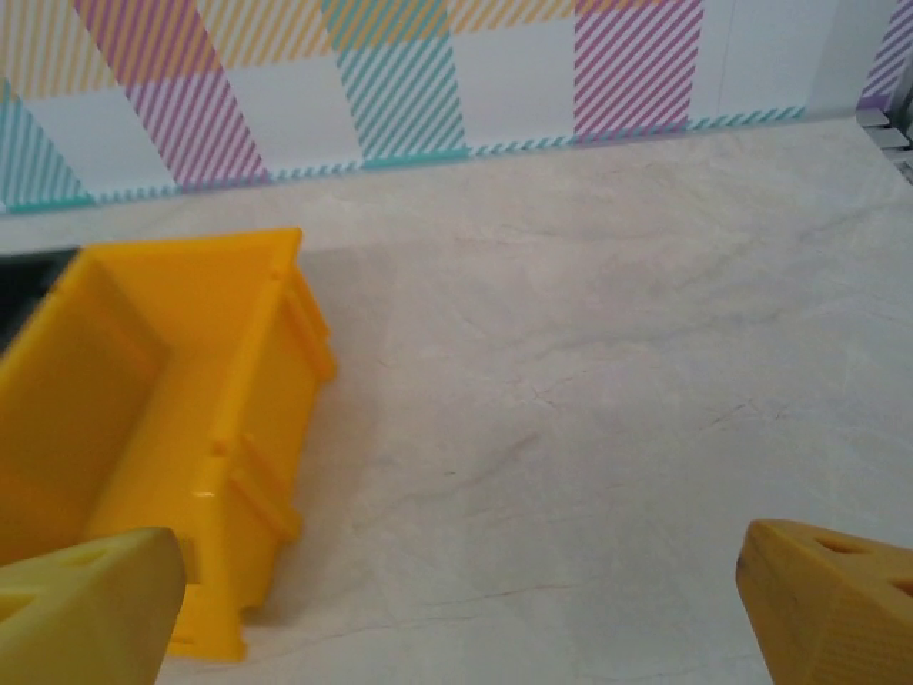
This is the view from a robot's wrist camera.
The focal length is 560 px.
Are my fingertips within 60 centimetres of the yellow bin at [157, 414]? Answer in JSON.
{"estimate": true}
